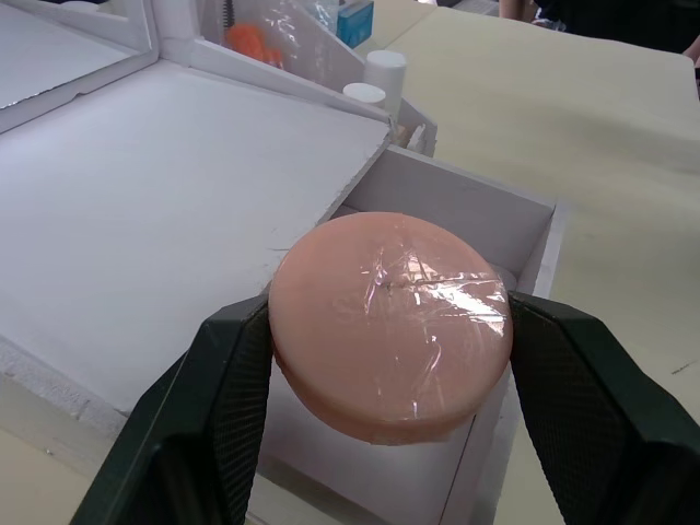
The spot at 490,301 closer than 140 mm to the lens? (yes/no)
Yes

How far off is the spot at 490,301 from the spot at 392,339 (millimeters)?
About 25 mm

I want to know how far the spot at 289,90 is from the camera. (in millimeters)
About 208 mm

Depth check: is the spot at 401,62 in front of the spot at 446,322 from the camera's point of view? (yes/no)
No

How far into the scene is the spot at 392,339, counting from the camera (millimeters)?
About 89 mm

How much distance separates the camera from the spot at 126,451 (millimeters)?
About 60 mm

